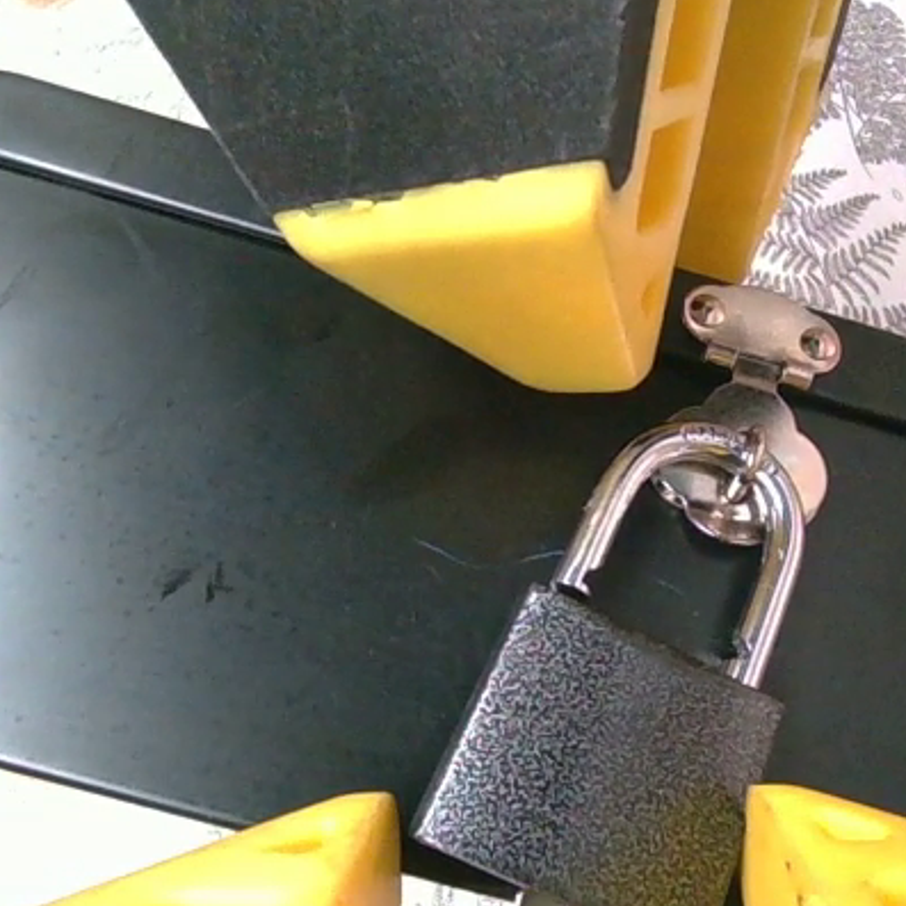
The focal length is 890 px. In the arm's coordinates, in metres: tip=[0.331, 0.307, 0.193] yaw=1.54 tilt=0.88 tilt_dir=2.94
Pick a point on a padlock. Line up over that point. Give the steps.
Padlock: at (603, 761)
Spot straight below the gripper: (572, 831)
Error right in the image: about 0.003 m
Error up in the image: about 0.007 m
Image right, in the arm's axes = (cos(yaw), sin(yaw)) = (cos(1.54), sin(1.54)) = (0.031, 1.000)
Image up, in the arm's axes = (-sin(yaw), cos(yaw)) = (-1.000, 0.031)
Move = error right * image right + error up * image up = 0.003 * (0.031, 1.000) + 0.007 * (-1.000, 0.031) = (-0.007, 0.003) m
Target = tip + move = (0.331, 0.307) + (-0.007, 0.003) = (0.324, 0.310) m
Distance to move = sqrt((-0.007)^2 + 0.003^2) = 0.008 m
Already lined up (within 0.02 m)? 0.008 < 0.02, so yes
